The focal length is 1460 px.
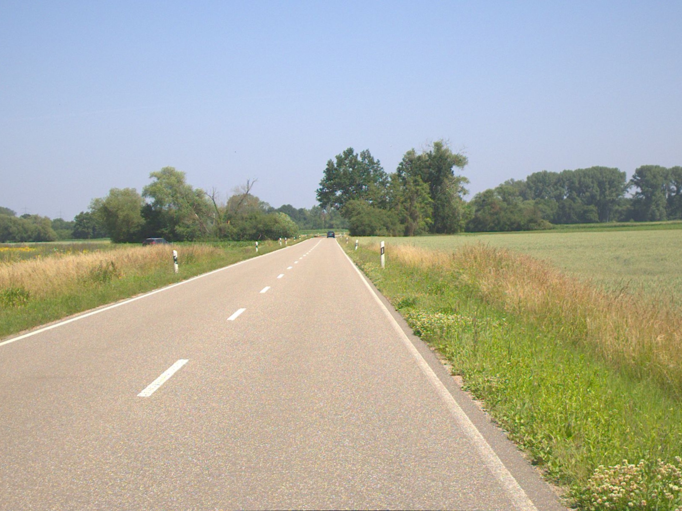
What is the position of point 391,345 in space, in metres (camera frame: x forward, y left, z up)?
(19.84, -0.69, -1.21)

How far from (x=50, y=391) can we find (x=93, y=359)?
3425 millimetres

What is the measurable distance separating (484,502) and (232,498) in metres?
1.45

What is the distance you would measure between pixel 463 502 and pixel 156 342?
40.7 feet

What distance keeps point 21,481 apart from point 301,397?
16.1ft

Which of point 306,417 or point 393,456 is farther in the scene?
point 306,417

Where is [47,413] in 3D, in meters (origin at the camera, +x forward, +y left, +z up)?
(12.40, 2.48, -1.33)

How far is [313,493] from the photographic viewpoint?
28.1 feet

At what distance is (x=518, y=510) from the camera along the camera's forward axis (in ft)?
26.2

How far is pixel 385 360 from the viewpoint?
17.4 m

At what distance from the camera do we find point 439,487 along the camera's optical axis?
8.78 meters

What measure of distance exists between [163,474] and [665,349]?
759cm

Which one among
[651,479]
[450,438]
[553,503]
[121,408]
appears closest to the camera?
[651,479]

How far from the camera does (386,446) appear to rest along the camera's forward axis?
10489mm

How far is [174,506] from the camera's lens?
8156 mm

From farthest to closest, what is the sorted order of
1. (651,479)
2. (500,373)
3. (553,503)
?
(500,373), (553,503), (651,479)

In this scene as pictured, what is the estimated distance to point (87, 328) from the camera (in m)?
23.6

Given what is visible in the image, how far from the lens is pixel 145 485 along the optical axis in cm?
890

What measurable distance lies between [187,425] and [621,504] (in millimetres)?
4989

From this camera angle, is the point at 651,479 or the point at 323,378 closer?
the point at 651,479

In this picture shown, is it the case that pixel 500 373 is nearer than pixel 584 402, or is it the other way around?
pixel 584 402

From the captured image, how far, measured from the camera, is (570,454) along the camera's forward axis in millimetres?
9812

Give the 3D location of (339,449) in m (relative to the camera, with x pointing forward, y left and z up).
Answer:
(10.35, 0.01, -1.37)
